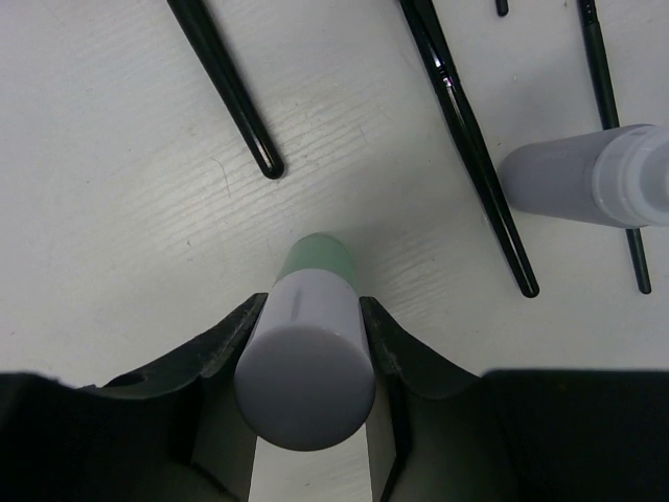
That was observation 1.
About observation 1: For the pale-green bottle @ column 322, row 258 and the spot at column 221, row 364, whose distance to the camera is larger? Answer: The pale-green bottle @ column 322, row 258
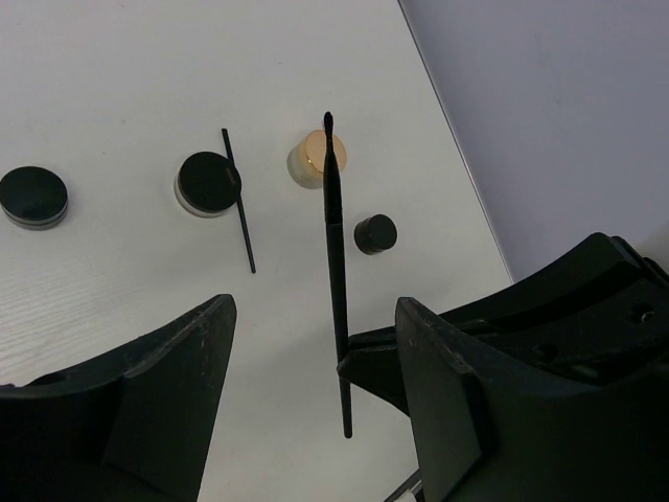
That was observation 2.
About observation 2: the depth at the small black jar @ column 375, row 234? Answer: Approximately 491 mm
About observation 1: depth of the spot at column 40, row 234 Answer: Approximately 200 mm
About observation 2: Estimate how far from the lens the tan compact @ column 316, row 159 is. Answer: Approximately 447 mm
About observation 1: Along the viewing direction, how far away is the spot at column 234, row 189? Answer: Approximately 192 mm
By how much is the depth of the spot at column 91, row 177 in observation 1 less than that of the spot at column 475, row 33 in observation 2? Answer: 445 mm
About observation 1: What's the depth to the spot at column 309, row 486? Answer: Approximately 224 mm
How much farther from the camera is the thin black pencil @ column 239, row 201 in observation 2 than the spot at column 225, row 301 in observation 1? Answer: 234 mm
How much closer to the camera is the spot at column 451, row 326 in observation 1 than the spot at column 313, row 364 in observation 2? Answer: 243 mm
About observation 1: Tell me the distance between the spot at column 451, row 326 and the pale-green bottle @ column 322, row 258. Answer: Approximately 87 mm
